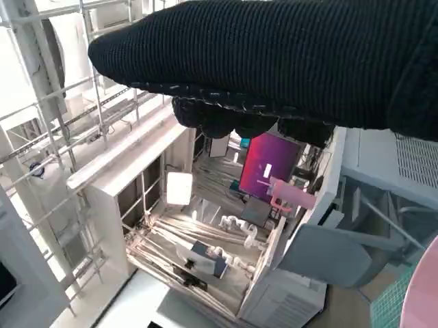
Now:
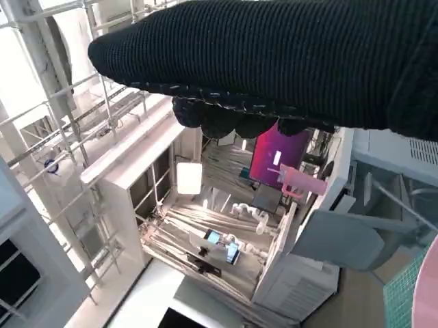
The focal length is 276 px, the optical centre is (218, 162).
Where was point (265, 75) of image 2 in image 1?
on the gripper
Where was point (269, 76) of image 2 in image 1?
on the gripper
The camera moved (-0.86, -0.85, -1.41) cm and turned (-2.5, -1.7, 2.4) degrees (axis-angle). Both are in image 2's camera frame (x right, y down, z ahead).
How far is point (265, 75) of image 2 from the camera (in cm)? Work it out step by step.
In image 1: it moves with the camera, so can't triangulate
Depth by eye ~ 6.3 cm
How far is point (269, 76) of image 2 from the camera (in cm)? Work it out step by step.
In image 1: it moves with the camera, so can't triangulate
Depth by eye ~ 6.3 cm
